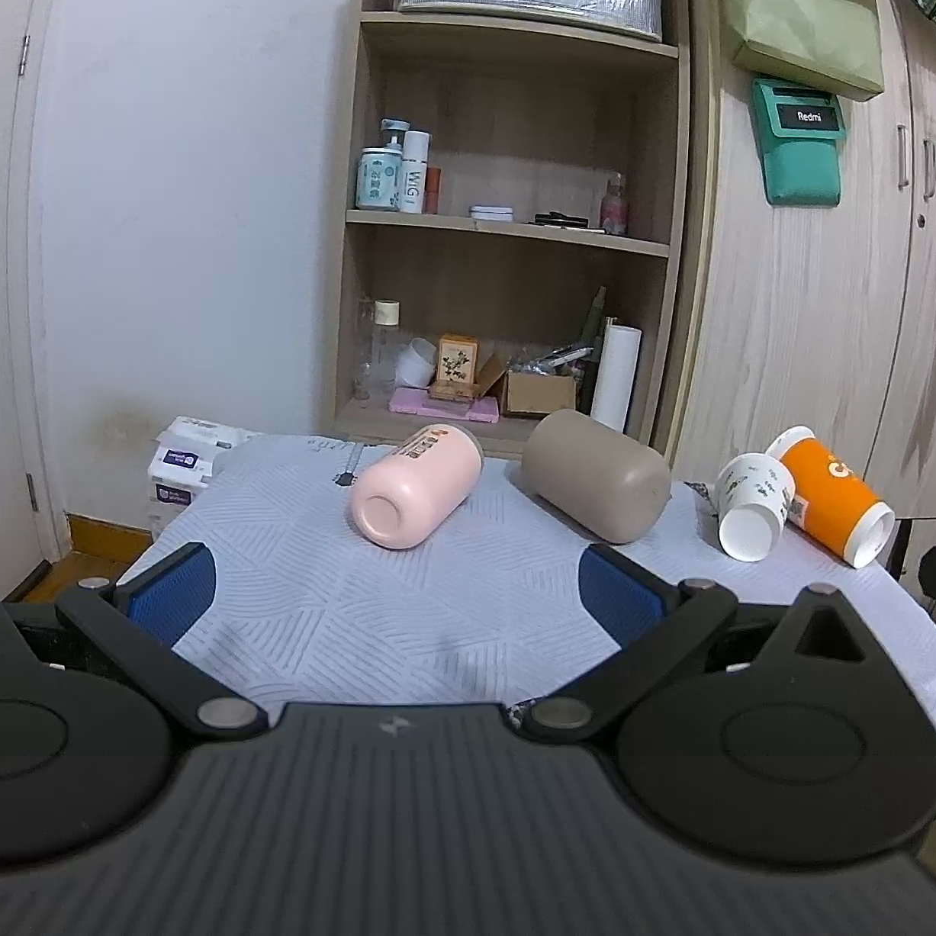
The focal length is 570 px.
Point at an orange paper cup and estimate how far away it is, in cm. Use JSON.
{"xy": [834, 495], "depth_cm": 38.1}
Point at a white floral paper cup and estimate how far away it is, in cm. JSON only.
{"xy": [754, 506], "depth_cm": 36.5}
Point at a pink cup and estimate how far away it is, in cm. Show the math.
Pixel: (413, 487)
Edge pixels: (392, 450), (442, 521)
Apparent span = √((442 - 392)² + (521 - 450)²) = 87 px
Actual span ≈ 5.9 cm
Depth = focal length · actual span / apparent span = 570 · 5.9 / 87 = 38.7 cm
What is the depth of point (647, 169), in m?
0.811
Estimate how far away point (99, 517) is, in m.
1.439
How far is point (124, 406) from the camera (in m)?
1.322
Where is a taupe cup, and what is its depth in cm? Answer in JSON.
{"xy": [597, 484], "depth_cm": 39.0}
